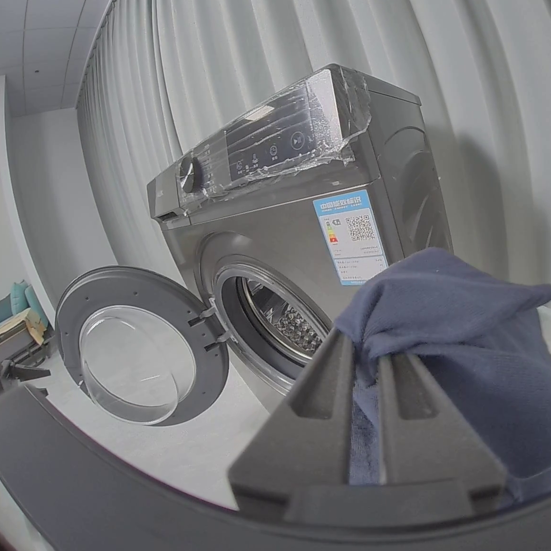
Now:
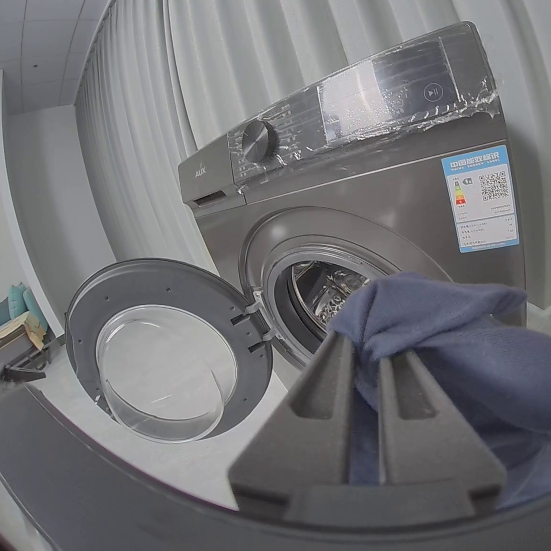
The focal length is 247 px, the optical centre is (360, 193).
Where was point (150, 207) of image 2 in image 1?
[144, 210]
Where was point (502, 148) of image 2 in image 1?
[363, 192]
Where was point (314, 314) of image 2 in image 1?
[267, 321]
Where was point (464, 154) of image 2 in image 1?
[331, 197]
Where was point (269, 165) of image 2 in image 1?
[199, 195]
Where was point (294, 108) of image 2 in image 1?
[212, 148]
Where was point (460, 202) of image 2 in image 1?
[333, 240]
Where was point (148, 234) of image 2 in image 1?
[144, 236]
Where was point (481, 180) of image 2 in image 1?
[348, 222]
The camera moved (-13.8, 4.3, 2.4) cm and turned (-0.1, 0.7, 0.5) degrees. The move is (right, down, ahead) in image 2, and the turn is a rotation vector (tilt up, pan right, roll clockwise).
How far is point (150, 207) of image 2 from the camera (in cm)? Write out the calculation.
Match in image 1: (144, 210)
Lens distortion: too large to triangulate
Estimated depth ≈ 156.9 cm
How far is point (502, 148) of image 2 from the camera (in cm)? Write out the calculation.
Match in image 1: (363, 192)
Lens distortion: too large to triangulate
Estimated depth ≈ 21.8 cm
